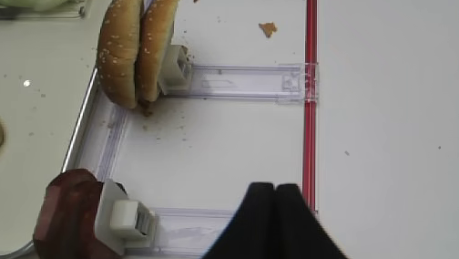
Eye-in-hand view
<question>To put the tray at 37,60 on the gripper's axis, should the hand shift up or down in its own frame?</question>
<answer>down</answer>
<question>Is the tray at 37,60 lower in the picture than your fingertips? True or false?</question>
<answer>false</answer>
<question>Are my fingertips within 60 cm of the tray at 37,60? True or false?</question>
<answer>true</answer>
